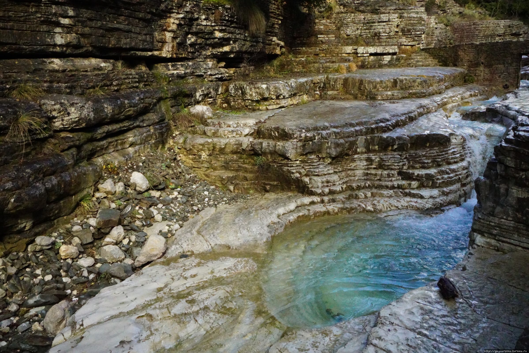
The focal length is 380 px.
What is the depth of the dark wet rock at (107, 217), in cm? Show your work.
Edge pixels: (96, 217), (119, 217)
True span ≈ 31.1 cm
Span in the image = 119 - 96 = 23 px
Depth = focal length × true span / span in the image = 380 × 31.1 / 23 = 513.8 cm
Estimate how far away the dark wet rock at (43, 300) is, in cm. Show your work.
Edge pixels: (22, 304), (58, 298)
True span ≈ 37.9 cm
Span in the image = √((58 - 22)² + (304 - 298)²) = 36 px
Depth = focal length × true span / span in the image = 380 × 37.9 / 36 = 400.1 cm
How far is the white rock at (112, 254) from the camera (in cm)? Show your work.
Edge pixels: (100, 253), (124, 253)
True span ≈ 30.1 cm
Span in the image = 124 - 100 = 24 px
Depth = focal length × true span / span in the image = 380 × 30.1 / 24 = 476.6 cm
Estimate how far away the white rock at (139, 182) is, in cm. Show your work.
Edge pixels: (132, 172), (145, 190)
True span ≈ 34.3 cm
Span in the image = √((145 - 132)² + (190 - 172)²) = 22 px
Depth = focal length × true span / span in the image = 380 × 34.3 / 22 = 592.5 cm
